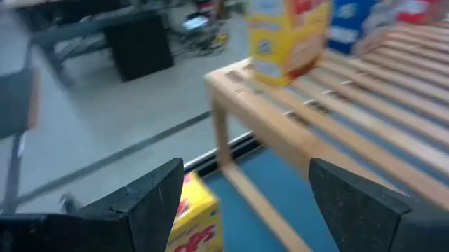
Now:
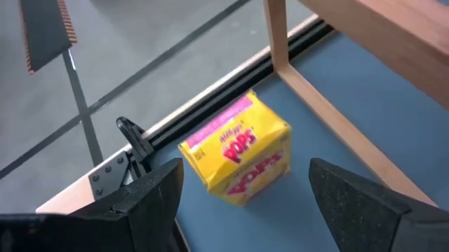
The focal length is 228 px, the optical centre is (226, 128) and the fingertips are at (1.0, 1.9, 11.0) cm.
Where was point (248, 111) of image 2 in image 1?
[185, 186]
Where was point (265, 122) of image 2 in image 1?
[199, 194]
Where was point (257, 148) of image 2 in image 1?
[189, 216]
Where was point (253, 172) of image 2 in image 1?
[187, 246]
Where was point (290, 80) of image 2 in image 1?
[232, 174]
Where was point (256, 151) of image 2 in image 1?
[189, 218]
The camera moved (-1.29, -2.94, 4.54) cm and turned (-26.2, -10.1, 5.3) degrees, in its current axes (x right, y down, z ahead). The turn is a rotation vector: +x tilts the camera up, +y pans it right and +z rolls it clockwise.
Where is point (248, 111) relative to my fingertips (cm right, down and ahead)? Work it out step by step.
Match in image 1: (185, 186)
Lens distortion: small
Corrected for the turn = (185, 186) rotated by (26.2, 10.1, -5.3) degrees = (227, 81)
Parallax in y = 81 - 111 = -30 px
Pixels from centre = 81 - 128 = -47 px
Depth = (focal length · move down - pixels from centre · move ahead) / parallax = (228 · (-2.94) - (-47) · 4.54) / (-30) = (-670.32 - (-213.38)) / (-30) = -456.94 / (-30) = 15.2 cm
Right of the camera = (x - centre x) · depth / focal length = (248 - 226) · 15.2 / 228 = 1.5 cm
Down from the camera = (y - centre y) · depth / focal length = (111 - 128) · 15.2 / 228 = -1.1 cm
Offset = (right, down, depth) - fingertips = (1.5, -1.1, 15.2) - (1.0, 1.9, 11.0) = (0.5, -3.0, 4.2) cm
Between the fingers? no
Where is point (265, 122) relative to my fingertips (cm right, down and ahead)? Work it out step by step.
Match in image 1: (199, 194)
Lens distortion: small
Corrected for the turn = (199, 194) rotated by (26.2, 10.1, -5.3) degrees = (241, 88)
Parallax in y = 88 - 122 = -34 px
Pixels from centre = 88 - 128 = -40 px
Depth = (focal length · move down - pixels from centre · move ahead) / parallax = (228 · (-2.94) - (-40) · 4.54) / (-34) = (-670.32 - (-181.6)) / (-34) = -488.72 / (-34) = 14.4 cm
Right of the camera = (x - centre x) · depth / focal length = (265 - 226) · 14.4 / 228 = 2.5 cm
Down from the camera = (y - centre y) · depth / focal length = (122 - 128) · 14.4 / 228 = -0.4 cm
Offset = (right, down, depth) - fingertips = (2.5, -0.4, 14.4) - (1.0, 1.9, 11.0) = (1.5, -2.3, 3.4) cm
Between the fingers? no
